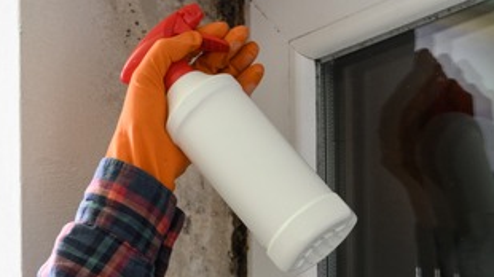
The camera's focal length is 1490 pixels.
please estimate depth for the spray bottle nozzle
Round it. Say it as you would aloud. one hundred twenty-eight centimetres
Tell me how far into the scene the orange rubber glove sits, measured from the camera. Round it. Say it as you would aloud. one hundred twenty-five centimetres
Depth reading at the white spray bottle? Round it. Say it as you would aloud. one hundred nineteen centimetres
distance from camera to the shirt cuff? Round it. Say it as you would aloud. one hundred twenty-five centimetres
